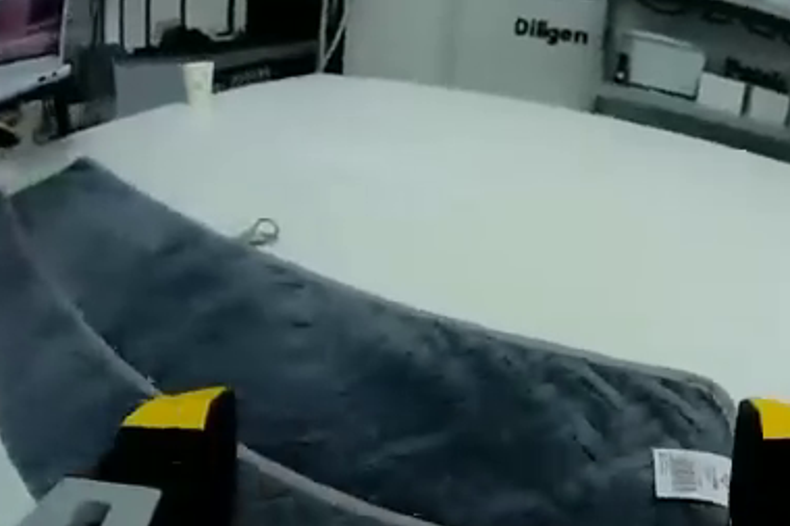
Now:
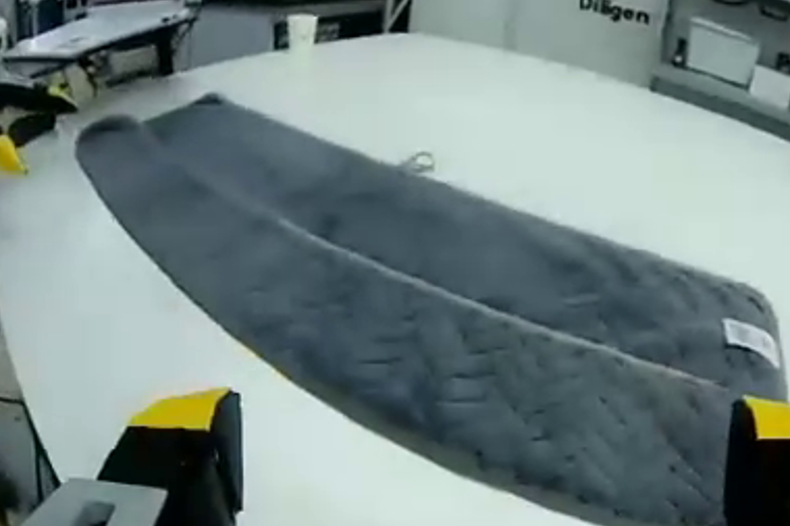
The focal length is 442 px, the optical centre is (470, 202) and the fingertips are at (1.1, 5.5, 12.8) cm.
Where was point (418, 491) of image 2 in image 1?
out of view
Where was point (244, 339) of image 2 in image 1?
[23, 476]
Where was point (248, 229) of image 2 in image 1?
[41, 330]
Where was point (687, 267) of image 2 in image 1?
[600, 358]
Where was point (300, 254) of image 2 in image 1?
[78, 366]
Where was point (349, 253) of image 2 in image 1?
[128, 367]
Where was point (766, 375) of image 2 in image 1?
out of view
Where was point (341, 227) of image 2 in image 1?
[138, 328]
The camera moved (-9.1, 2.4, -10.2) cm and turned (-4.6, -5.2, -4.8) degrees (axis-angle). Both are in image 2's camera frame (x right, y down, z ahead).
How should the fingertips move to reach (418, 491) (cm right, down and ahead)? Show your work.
Same point in image 1: out of view, so can't triangulate
Estimated depth ≈ 16.3 cm
Right of the camera ≈ -2.3 cm
Down from the camera ≈ 12.7 cm
From the fingertips = (right, down, depth) - fingertips = (-2.3, 12.7, 16.3) - (1.1, 5.5, 12.8) = (-3.4, 7.2, 3.5) cm
Between the fingers? no
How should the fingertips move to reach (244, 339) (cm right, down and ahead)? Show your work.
Same point in image 1: (23, 476)
Lens distortion: too large to triangulate
Estimated depth ≈ 21.8 cm
Right of the camera ≈ -12.9 cm
Down from the camera ≈ 7.8 cm
From the fingertips = (right, down, depth) - fingertips = (-12.9, 7.8, 21.8) - (1.1, 5.5, 12.8) = (-14.0, 2.3, 9.0) cm
Between the fingers? no
